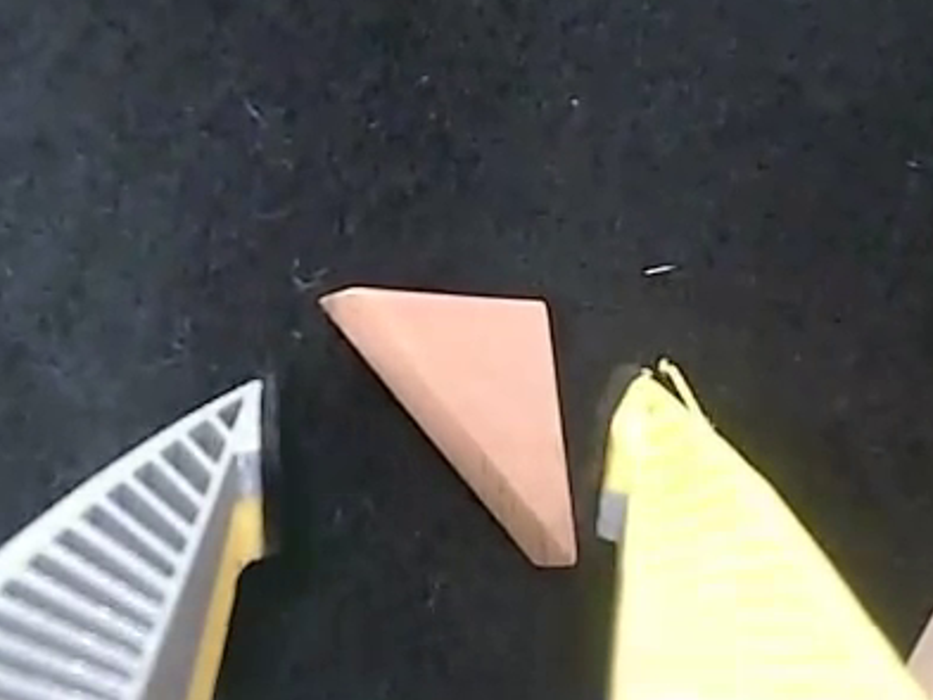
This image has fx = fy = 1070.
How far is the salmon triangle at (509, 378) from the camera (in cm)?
16.5
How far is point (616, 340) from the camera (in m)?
0.162
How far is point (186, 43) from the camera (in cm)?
16.7
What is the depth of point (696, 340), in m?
0.162
